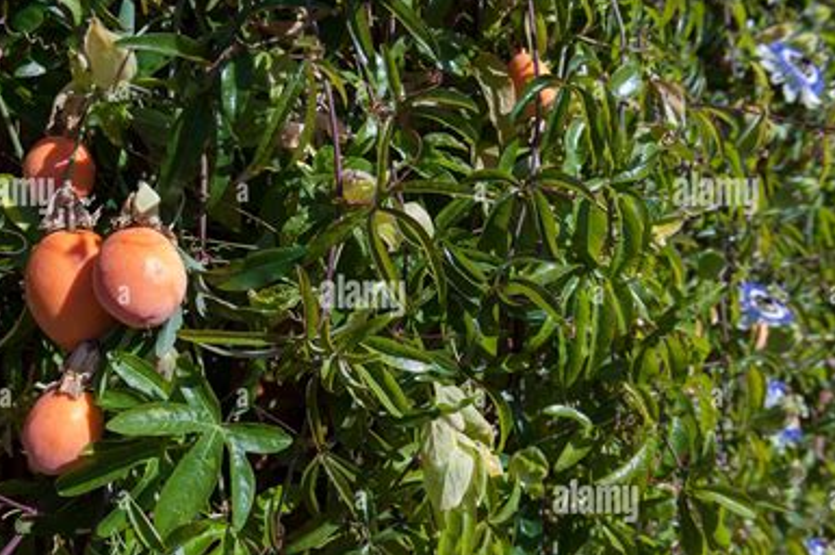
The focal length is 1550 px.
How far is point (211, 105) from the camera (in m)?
0.748
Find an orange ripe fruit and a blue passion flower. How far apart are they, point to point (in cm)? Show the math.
Orange ripe fruit: at (66, 287), depth ≈ 73.2 cm
Blue passion flower: at (792, 72), depth ≈ 119.4 cm
Offset in the image plane ≈ 50.6 cm
Depth offset = 119.4 - 73.2 = 46.2 cm
Distance = sqrt(offset in the image plane^2 + depth offset^2) = sqrt(50.6^2 + 46.2^2) = 68.5 cm
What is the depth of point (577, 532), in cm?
90.8
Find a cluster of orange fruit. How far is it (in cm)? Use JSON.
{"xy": [87, 298], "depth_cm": 73.7}
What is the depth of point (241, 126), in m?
0.758
